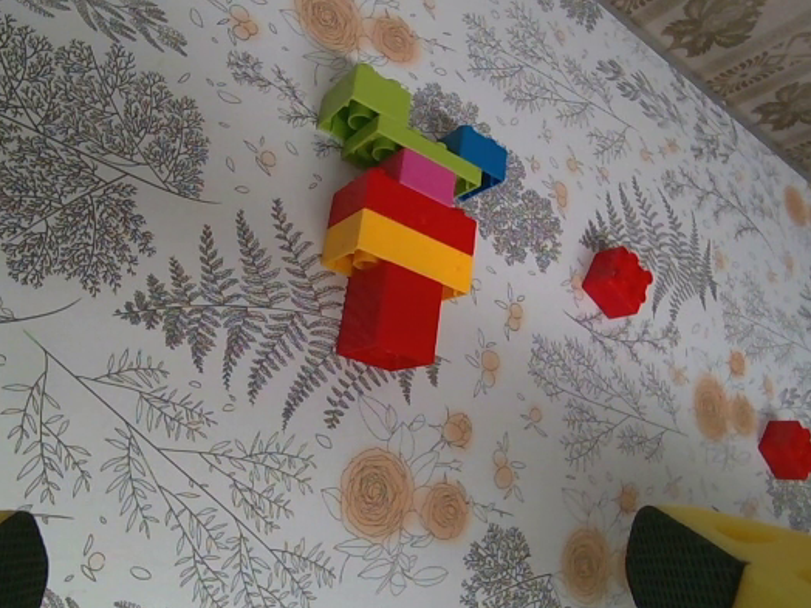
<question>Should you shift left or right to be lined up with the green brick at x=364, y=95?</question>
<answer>right</answer>
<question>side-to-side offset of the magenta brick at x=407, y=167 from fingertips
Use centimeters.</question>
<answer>right by 3.6</answer>
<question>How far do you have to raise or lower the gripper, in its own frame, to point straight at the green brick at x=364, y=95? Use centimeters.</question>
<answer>up by 4.3</answer>
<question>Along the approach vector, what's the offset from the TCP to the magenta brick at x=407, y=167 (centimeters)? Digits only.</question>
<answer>20.8</answer>
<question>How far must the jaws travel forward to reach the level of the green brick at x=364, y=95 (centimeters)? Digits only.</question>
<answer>21.9</answer>
